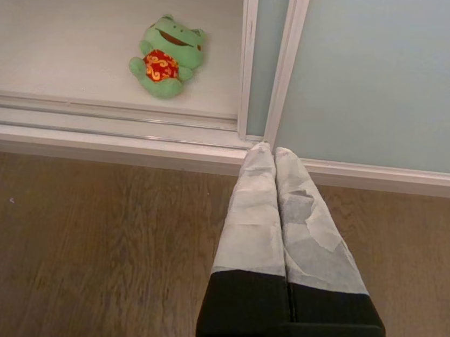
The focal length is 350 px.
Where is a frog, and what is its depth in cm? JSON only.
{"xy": [171, 46], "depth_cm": 70.5}
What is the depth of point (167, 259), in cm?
68.1
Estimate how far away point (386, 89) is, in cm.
49.3
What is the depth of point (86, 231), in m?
0.696
